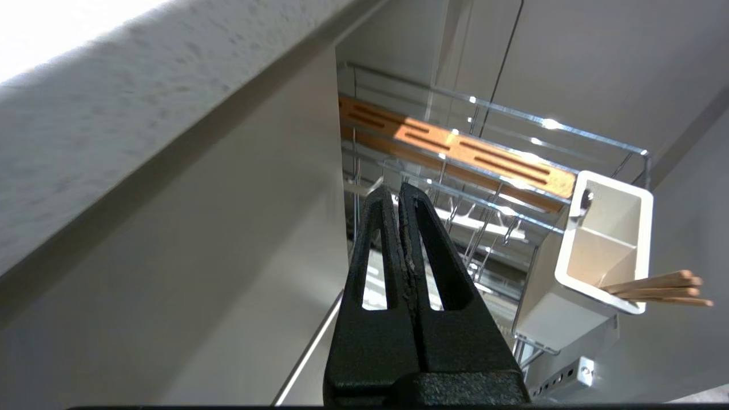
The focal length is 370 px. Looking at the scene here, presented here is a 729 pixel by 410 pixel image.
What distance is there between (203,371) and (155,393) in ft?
0.138

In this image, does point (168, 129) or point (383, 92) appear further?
point (383, 92)

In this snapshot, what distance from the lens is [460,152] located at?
1.518 ft

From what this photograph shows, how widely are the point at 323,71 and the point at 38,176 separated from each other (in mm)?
186

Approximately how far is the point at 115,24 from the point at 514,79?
1.920 feet

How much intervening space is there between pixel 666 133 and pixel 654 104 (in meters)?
0.054

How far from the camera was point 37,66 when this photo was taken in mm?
80

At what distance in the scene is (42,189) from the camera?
3.48 inches

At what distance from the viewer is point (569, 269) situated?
39.7 centimetres

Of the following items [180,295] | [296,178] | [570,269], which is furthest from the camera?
[570,269]

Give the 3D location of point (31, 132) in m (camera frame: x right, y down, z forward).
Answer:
(-0.075, -0.016, 0.082)

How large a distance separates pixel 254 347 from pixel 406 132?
12.35 inches

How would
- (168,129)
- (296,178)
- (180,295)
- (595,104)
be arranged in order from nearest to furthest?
1. (168,129)
2. (180,295)
3. (296,178)
4. (595,104)

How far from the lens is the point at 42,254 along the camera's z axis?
0.116m

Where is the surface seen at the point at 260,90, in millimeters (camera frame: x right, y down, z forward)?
(-54, -59, 190)

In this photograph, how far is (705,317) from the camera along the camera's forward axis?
0.324m

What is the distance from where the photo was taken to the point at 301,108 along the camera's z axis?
0.773 feet

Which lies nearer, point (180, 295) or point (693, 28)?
point (180, 295)

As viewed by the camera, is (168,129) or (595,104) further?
(595,104)

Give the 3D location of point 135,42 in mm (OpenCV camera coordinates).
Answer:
(-60, -42, 96)

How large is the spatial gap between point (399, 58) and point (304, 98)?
0.368 metres

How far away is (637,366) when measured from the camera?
0.387m

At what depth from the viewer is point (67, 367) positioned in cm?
13.9
